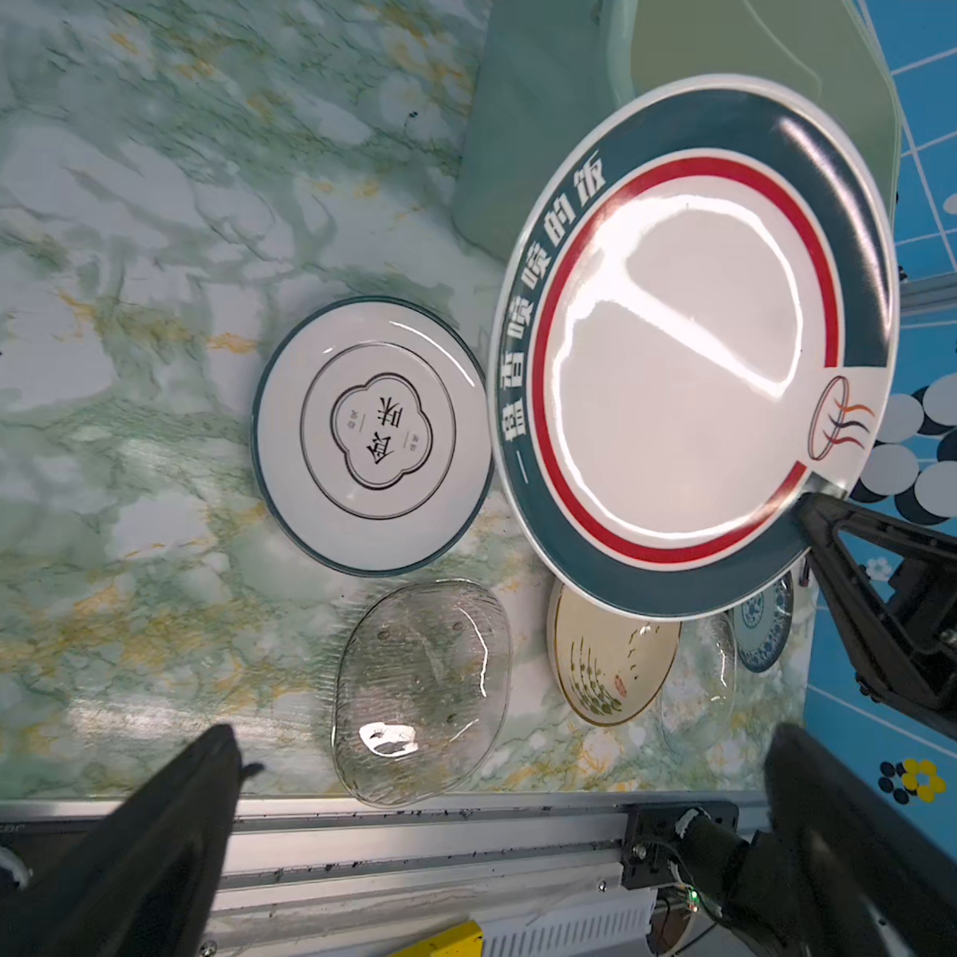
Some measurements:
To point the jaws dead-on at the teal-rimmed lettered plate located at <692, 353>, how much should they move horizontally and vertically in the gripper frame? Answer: 7.7 centimetres right, 2.3 centimetres up.
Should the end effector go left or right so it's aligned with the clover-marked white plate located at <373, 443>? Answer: Left.
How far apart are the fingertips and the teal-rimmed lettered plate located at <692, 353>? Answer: Approx. 16.1 centimetres.
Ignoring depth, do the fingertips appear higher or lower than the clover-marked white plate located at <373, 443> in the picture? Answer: Lower.
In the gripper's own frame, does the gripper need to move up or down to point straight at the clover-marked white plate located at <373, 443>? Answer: Down.
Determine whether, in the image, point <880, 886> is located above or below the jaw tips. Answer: Below.
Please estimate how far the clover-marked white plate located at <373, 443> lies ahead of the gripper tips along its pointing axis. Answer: Approx. 28.0 centimetres.
